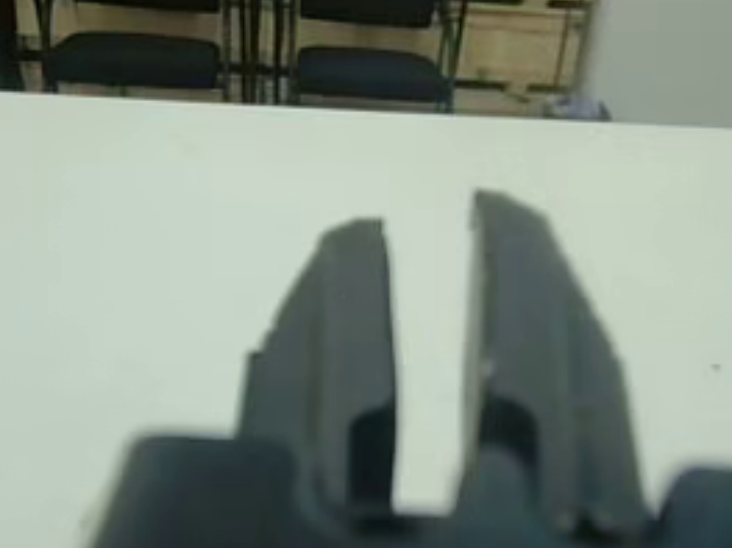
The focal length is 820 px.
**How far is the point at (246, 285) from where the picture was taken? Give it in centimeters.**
38.1 cm

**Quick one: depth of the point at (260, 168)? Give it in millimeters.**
544 mm

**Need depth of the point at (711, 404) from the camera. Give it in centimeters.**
30.5 cm

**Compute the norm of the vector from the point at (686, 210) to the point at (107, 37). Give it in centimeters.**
215.1 cm

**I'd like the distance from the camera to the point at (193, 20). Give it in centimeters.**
252.2 cm

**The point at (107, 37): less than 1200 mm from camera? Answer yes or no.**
No

